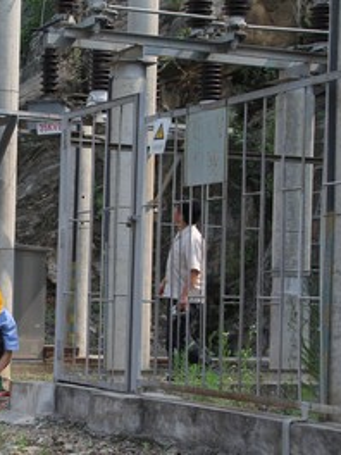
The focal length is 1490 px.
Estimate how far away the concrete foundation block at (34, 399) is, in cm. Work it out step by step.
Endpoints: (9, 399), (54, 399)
Real size ≈ 35.7 cm
Size in pixels = 54 - 9 = 45 px
Depth = focal length · real size / size in pixels = 1490 · 35.7 / 45 = 1182.1 cm
